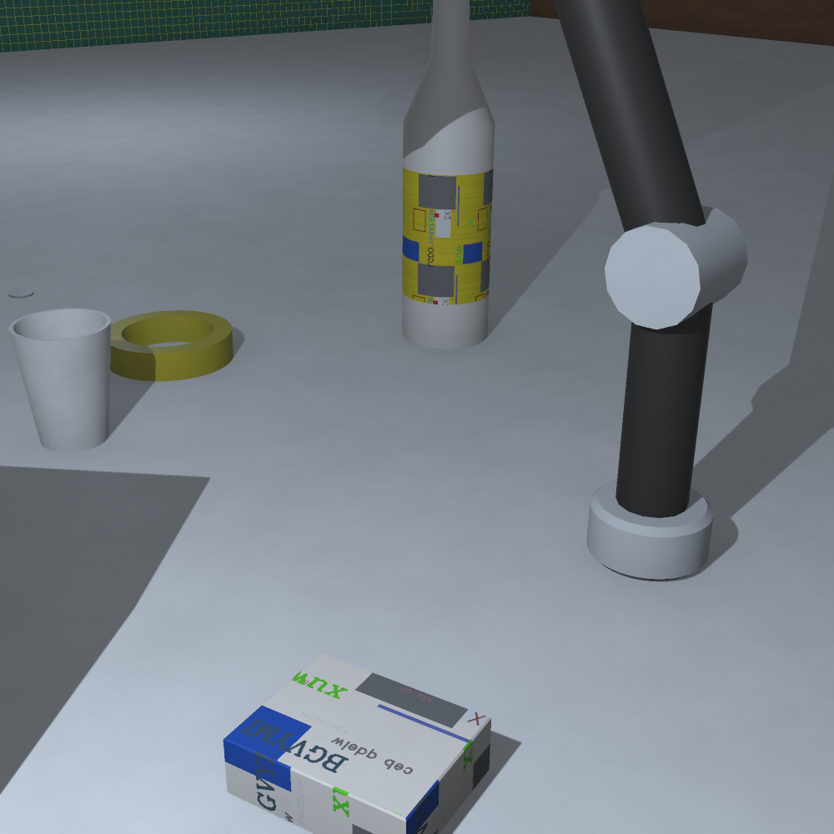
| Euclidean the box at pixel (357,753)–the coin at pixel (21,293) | 0.77 m |
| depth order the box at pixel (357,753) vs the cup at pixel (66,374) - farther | the cup |
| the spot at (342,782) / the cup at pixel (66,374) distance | 0.41 m |
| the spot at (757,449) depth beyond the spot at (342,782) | 0.35 m |
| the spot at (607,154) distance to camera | 0.58 m |
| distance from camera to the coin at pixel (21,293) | 1.09 m |
